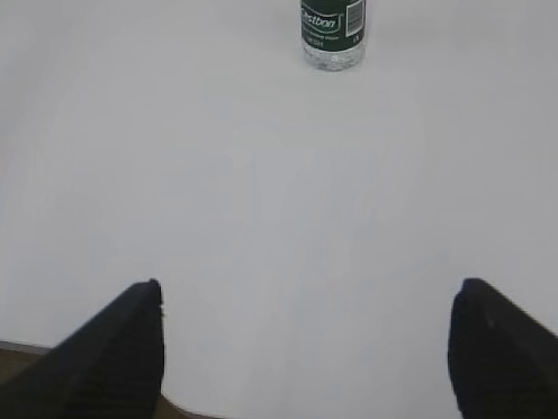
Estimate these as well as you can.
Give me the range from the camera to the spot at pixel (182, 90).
50.0 cm

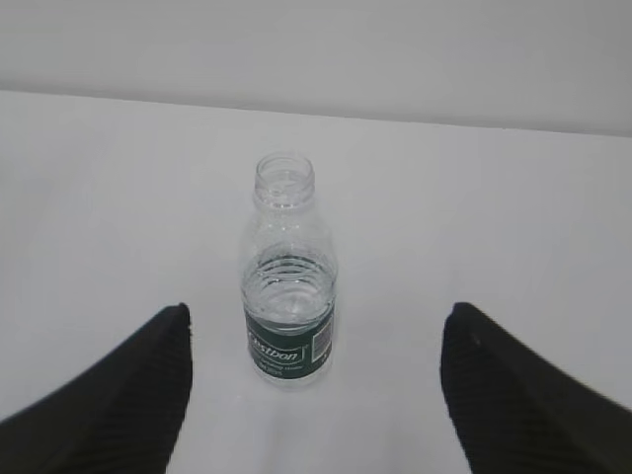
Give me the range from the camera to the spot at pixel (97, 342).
36.6 cm

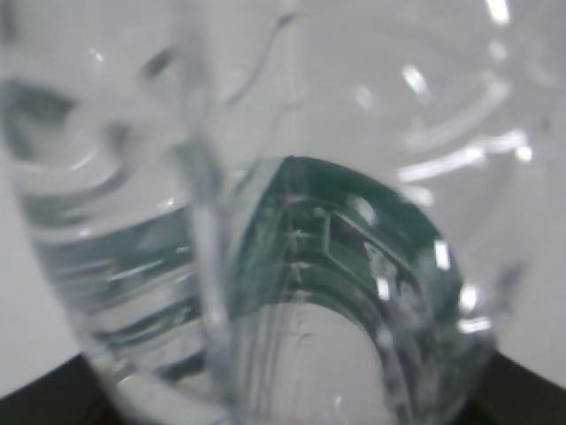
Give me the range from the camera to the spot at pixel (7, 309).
32.5 cm

